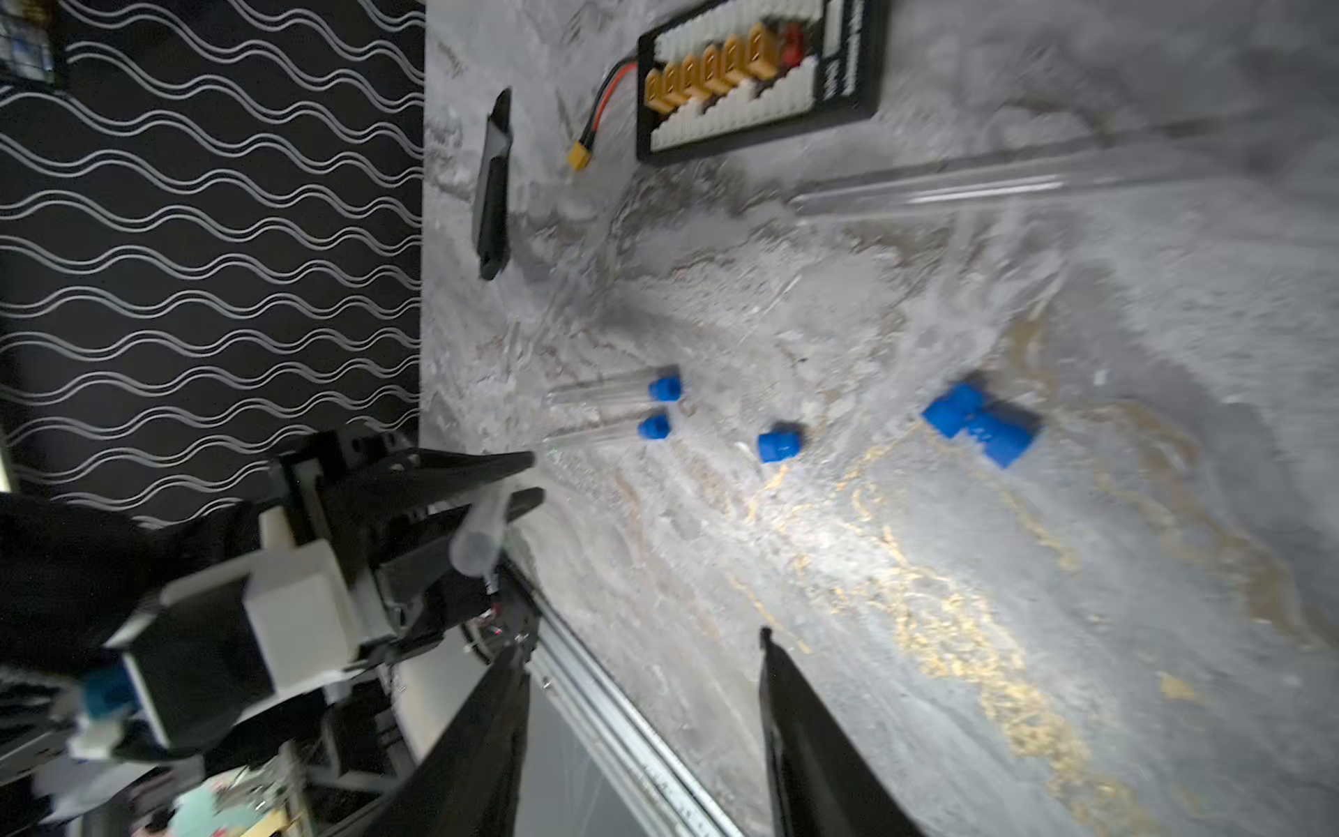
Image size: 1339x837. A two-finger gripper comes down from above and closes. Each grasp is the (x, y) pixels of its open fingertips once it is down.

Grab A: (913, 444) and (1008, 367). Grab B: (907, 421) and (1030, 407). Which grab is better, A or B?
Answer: A

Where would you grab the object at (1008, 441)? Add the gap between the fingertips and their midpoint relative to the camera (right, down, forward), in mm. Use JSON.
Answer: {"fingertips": [[943, 462], [1018, 380]], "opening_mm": 43, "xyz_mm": [140, 5, 199]}

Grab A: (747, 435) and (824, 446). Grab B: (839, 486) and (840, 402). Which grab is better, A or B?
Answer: A

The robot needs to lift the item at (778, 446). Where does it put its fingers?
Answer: [[782, 412], [784, 478]]

